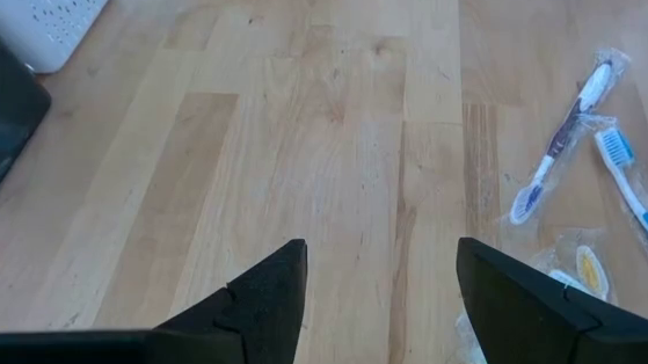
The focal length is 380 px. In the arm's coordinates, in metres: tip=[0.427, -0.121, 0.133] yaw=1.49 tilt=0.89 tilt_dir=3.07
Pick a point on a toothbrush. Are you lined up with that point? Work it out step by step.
Toothbrush: pixel (598, 82)
Spot straight below the gripper: (364, 332)
Offset right in the picture ≈ 0.192 m
Offset up in the picture ≈ 0.184 m
Picture right, in the arm's axes = (cos(yaw), sin(yaw)) = (cos(1.49), sin(1.49)) = (0.081, 0.997)
Picture up, in the arm's axes = (-sin(yaw), cos(yaw)) = (-0.997, 0.081)
Move = offset right · picture right + offset up · picture up = 0.192 · (0.081, 0.997) + 0.184 · (-0.997, 0.081) = (-0.168, 0.206) m
New position = tip + move = (0.427, -0.121) + (-0.168, 0.206) = (0.259, 0.085) m
Distance to move = √((-0.168)² + 0.206²) = 0.266 m
Lined up (within 0.02 m)? 0.266 ≥ 0.02, so no
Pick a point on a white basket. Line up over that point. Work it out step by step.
White basket: pixel (38, 7)
Spot straight below the gripper: (364, 332)
Offset right in the picture ≈ -0.265 m
Offset up in the picture ≈ 0.243 m
Picture right, in the arm's axes = (cos(yaw), sin(yaw)) = (cos(1.49), sin(1.49)) = (0.081, 0.997)
Picture up, in the arm's axes = (-sin(yaw), cos(yaw)) = (-0.997, 0.081)
Move = offset right · picture right + offset up · picture up = -0.265 · (0.081, 0.997) + 0.243 · (-0.997, 0.081) = (-0.264, -0.245) m
New position = tip + move = (0.427, -0.121) + (-0.264, -0.245) = (0.163, -0.366) m
Distance to move = √((-0.264)² + (-0.245)²) = 0.360 m
Lined up already (within 0.02 m)? 0.360 ≥ 0.02, so no
